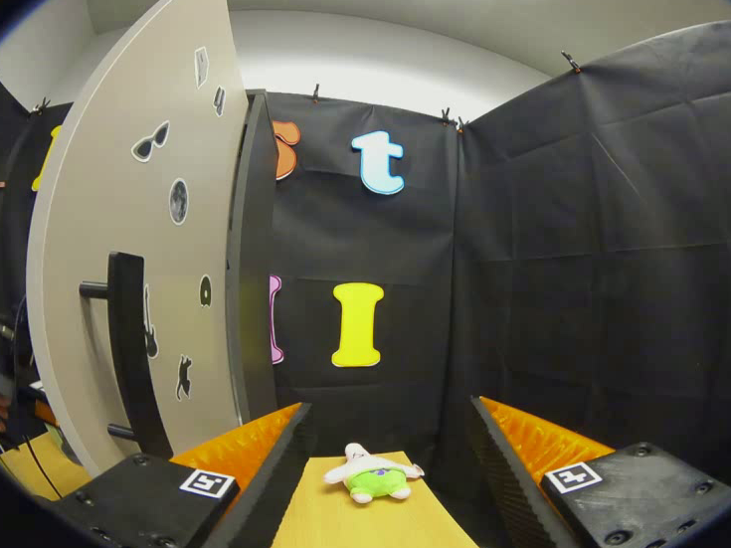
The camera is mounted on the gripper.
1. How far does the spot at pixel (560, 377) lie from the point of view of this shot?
Around 696 mm.
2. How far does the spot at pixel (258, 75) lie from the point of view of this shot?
Around 1018 mm.
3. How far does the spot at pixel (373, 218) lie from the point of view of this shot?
Around 1074 mm.
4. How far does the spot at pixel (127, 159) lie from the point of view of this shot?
Around 148 mm.
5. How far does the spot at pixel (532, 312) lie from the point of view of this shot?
Around 820 mm.
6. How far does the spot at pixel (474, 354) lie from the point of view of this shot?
Around 1033 mm.
